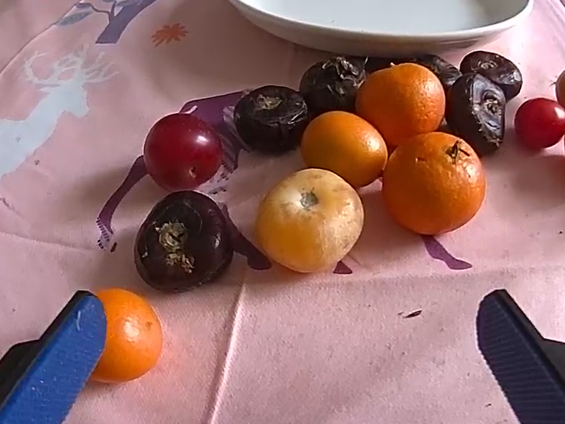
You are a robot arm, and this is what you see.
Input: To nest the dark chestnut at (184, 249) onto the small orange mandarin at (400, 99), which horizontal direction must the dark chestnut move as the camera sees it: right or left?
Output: Right
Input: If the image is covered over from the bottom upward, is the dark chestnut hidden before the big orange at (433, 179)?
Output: Yes
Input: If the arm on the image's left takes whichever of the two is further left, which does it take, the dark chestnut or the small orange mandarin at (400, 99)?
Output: The dark chestnut
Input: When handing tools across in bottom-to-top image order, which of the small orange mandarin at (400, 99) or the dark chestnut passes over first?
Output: The dark chestnut
